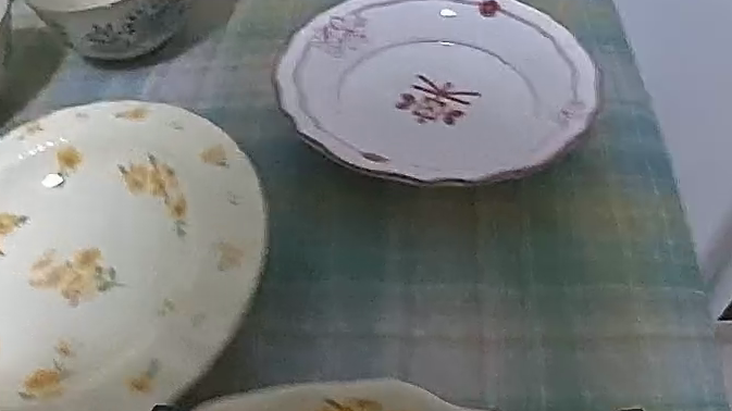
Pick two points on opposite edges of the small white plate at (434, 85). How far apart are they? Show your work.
True size ≈ 17.5 cm
Edges: (276, 67), (597, 102)
Size in pixels = √((597 - 276)² + (102 - 67)²) = 323 px
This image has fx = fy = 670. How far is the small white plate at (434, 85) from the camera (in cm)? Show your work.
Depth = focal length · true size / size in pixels = 670 · 17.5 / 323 = 36.3 cm
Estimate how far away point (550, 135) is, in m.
0.33
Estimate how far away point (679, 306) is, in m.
0.29
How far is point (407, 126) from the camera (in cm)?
36.3
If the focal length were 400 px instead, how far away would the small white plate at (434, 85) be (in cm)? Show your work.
Depth = focal length · true size / size in pixels = 400 · 17.5 / 323 = 21.7 cm
